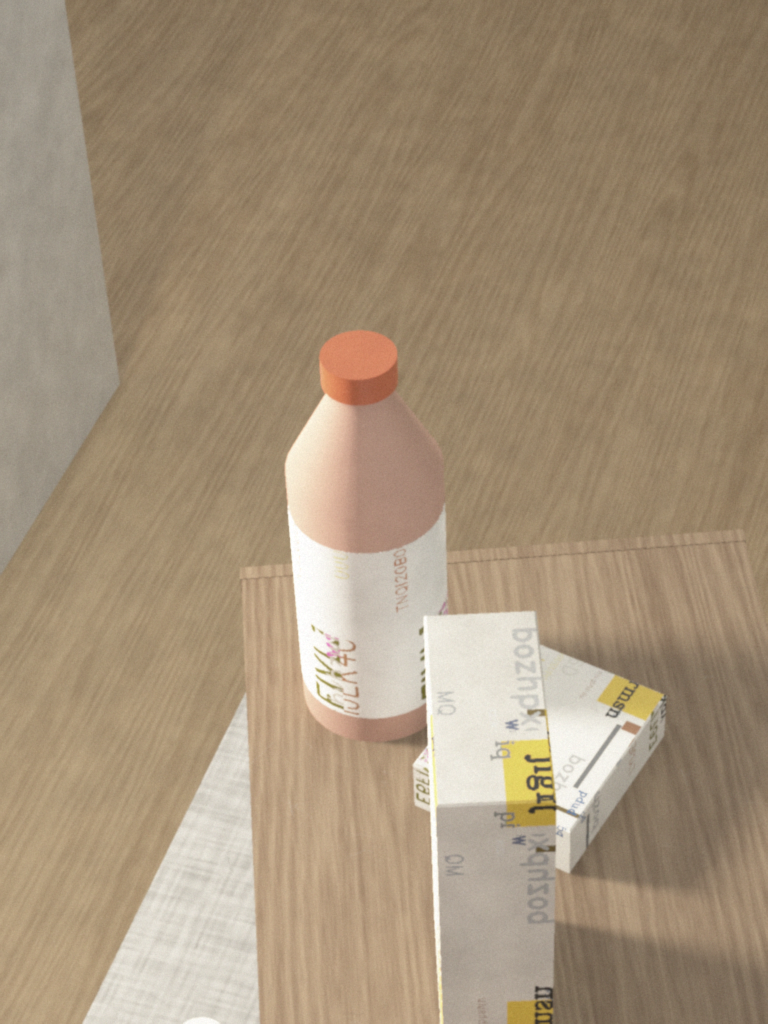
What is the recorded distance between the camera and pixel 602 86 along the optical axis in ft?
13.148

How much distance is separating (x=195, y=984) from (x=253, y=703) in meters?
0.578

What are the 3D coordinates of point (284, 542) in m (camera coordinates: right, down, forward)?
(-0.133, 0.041, 3.230)

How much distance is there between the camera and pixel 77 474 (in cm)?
334.5

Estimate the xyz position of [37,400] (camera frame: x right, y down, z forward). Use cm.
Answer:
(-46.0, -14.8, 320.7)

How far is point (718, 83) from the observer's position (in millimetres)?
4002

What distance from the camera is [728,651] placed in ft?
3.505

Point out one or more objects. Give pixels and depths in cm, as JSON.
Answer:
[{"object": "bottle", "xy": [366, 545], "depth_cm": 95.7}]

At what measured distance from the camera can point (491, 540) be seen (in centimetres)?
321.8

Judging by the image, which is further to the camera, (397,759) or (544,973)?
(397,759)

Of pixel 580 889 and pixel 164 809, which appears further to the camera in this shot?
pixel 164 809

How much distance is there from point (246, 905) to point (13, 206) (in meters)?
1.579

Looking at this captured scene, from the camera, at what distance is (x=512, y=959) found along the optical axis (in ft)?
2.756

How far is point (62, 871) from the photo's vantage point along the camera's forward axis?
2833 mm

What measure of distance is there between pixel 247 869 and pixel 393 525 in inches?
29.34

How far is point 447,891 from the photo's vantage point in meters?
0.813

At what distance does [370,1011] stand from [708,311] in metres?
2.713

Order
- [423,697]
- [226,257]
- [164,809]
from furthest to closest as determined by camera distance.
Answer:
1. [226,257]
2. [164,809]
3. [423,697]
